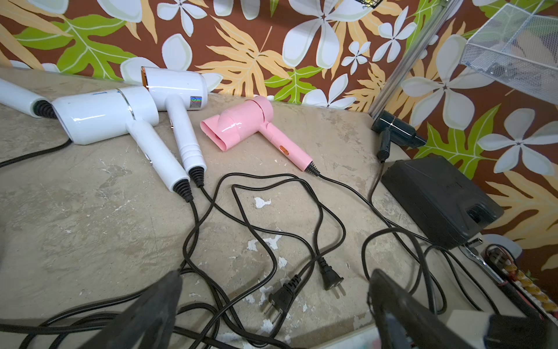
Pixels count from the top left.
the illegible sticker located at [194, 99] side relative to gripper (left/right): Left.
jaw tip to the plug located at [332, 279] distance: 218 mm.
gripper line to the illegible sticker located at [194, 99], vertical (wrist cam): Up by 29 mm.
sensor-to-illegible sticker located at [194, 99] distance: 406 mm.
